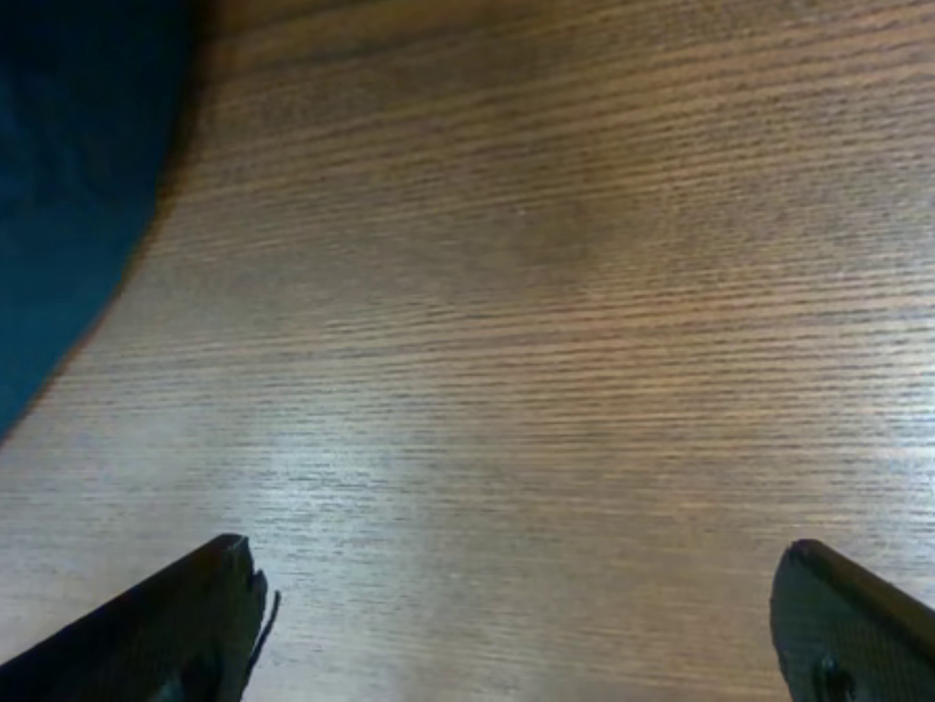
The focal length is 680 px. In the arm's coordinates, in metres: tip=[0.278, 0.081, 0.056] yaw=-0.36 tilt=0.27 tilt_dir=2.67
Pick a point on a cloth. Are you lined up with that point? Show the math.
Cloth: at (28, 182)
Going straight down, the gripper lands at: (596, 366)
Error right in the image ~ -0.138 m
Error up in the image ~ 0.038 m
Image right, in the arm's axes = (cos(yaw), sin(yaw)) = (cos(-0.36), sin(-0.36)) = (0.936, -0.352)
Image up, in the arm's axes = (-sin(yaw), cos(yaw)) = (0.352, 0.936)
Move = error right * image right + error up * image up = -0.138 * (0.936, -0.352) + 0.038 * (0.352, 0.936) = (-0.116, 0.084) m
New position = tip + move = (0.278, 0.081) + (-0.116, 0.084) = (0.162, 0.165) m
Distance to move = sqrt((-0.116)**2 + 0.084**2) = 0.143 m
Lined up (within 0.02 m)? 0.143 >= 0.02, so no
